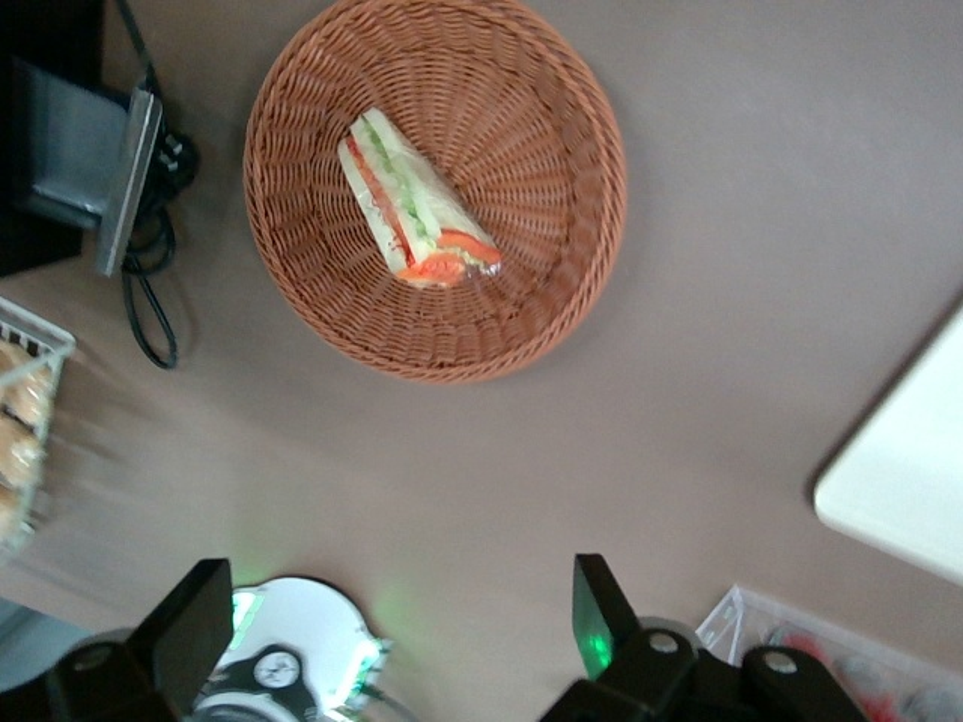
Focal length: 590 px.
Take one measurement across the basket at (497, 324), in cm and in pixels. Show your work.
Actual span ~ 29.1 cm
Edges: (246, 191), (625, 191)
Span in pixels = 625 - 246 = 379 px
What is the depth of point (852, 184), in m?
0.441
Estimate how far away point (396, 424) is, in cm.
59.1
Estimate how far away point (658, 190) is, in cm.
46.3
